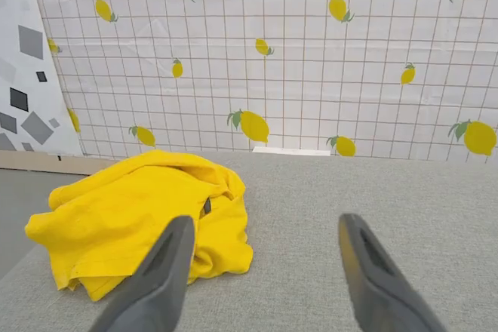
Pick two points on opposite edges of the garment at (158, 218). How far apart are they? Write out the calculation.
True span ≈ 17.1 cm
Opposite edges: (35, 242), (244, 203)
Span in pixels = √((244 − 35)² + (242 − 203)²) = 213 px
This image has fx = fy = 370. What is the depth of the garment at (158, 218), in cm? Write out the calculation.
Distance = focal length × true span ÷ span in pixels = 370 × 17.1 ÷ 213 = 29.7 cm
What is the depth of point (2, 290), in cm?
32.5
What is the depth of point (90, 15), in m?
0.93
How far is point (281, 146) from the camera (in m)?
1.02
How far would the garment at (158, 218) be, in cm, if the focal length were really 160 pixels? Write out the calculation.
Distance = focal length × true span ÷ span in pixels = 160 × 17.1 ÷ 213 = 12.8 cm
